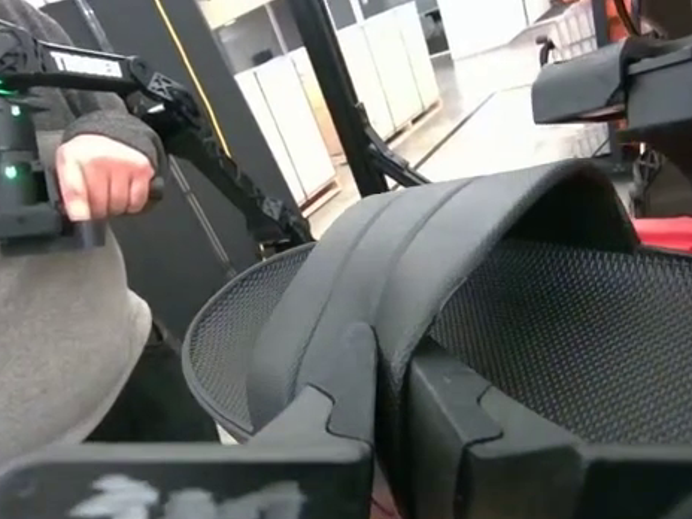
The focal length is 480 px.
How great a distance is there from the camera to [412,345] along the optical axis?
3.42 inches

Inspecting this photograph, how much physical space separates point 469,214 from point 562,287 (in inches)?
2.80

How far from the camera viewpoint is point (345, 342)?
3.64 inches

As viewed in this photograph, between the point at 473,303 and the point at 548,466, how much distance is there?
0.12 meters

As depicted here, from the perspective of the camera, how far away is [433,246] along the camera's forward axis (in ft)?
0.33

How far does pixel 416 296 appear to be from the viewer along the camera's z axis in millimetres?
93

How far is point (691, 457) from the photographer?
1.35 inches

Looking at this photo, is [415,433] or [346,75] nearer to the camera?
[415,433]

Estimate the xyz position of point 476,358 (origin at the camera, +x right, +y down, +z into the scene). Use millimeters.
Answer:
(40, 30, 148)

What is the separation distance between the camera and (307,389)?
7.1 centimetres

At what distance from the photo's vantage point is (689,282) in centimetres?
14.1

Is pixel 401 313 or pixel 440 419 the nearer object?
pixel 440 419

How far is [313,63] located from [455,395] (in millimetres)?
616

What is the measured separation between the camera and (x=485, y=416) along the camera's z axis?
0.209ft

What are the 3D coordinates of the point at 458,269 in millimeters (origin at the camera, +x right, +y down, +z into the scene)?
(21, 2, 91)

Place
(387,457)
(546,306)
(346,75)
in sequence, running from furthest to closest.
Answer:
(346,75)
(546,306)
(387,457)

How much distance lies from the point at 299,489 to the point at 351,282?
3.08 inches

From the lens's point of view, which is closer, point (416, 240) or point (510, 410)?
point (510, 410)

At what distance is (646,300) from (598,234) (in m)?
0.02

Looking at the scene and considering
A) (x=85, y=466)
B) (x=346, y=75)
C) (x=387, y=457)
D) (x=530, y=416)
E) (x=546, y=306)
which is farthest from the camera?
(x=346, y=75)

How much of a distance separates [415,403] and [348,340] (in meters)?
0.02

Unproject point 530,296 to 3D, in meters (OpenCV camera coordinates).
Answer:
(0.060, 0.012, 0.157)

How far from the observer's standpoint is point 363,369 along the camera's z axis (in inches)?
3.13
